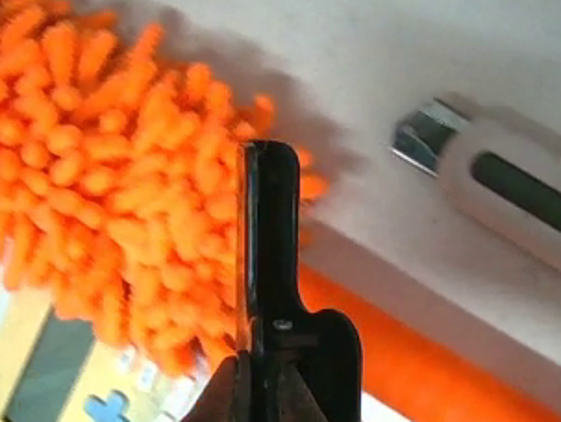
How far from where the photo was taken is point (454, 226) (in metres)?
0.23

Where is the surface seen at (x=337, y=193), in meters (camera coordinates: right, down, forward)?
(0.019, -0.005, 0.242)

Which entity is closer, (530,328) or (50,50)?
(530,328)

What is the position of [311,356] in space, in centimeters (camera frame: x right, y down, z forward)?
(0.6, 2.9, 14.2)

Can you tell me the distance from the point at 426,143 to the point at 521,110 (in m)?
0.03

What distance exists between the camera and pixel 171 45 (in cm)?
26.6

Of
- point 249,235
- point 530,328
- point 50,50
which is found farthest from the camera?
point 50,50

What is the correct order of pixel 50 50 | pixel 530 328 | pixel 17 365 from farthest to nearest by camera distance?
pixel 17 365, pixel 50 50, pixel 530 328

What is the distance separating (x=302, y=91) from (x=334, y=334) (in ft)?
0.40

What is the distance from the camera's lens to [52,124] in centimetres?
23.3

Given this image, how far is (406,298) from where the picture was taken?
23.3cm

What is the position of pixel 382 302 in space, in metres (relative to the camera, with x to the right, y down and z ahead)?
(0.033, 0.030, 0.236)

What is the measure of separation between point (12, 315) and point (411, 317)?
14.8 centimetres

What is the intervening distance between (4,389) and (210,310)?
0.350ft

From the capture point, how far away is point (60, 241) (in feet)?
0.77

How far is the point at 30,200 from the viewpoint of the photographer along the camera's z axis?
239 mm

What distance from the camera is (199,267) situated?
21.9 cm

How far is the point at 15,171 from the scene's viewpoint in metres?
0.24

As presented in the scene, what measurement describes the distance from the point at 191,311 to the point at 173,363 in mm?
24

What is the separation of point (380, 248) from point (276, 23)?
0.08m

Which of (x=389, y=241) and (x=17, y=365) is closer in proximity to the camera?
(x=389, y=241)

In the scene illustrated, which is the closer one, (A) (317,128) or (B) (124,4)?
(A) (317,128)

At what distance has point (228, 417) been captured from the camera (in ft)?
0.37
